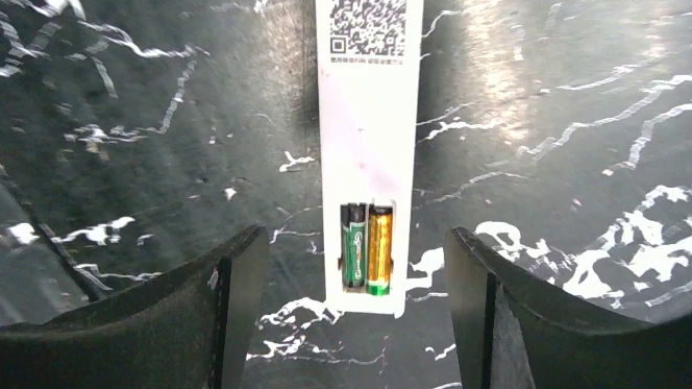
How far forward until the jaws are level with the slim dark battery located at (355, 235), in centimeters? approx. 2.2 cm
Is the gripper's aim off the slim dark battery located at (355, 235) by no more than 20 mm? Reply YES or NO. NO
